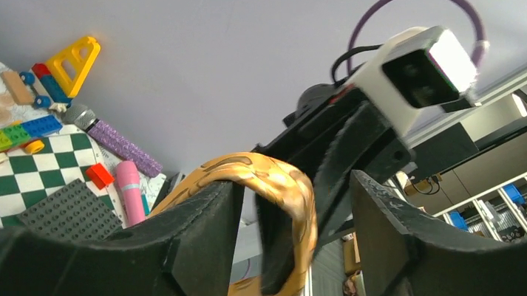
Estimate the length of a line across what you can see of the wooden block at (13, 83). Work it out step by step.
Physical size: about 8.1 cm
Edge pixels: (6, 71), (27, 104)
Size in the image = sqrt((27 - 6)^2 + (104 - 71)^2) = 39 px
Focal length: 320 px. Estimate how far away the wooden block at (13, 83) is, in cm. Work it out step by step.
Distance = focal length * physical size / size in the image = 320 * 8.1 / 39 = 66.5 cm
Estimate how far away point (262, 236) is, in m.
0.194
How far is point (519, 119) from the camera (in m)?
4.126
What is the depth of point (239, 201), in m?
0.131
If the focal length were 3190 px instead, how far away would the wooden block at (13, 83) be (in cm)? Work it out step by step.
Distance = focal length * physical size / size in the image = 3190 * 8.1 / 39 = 662.5 cm
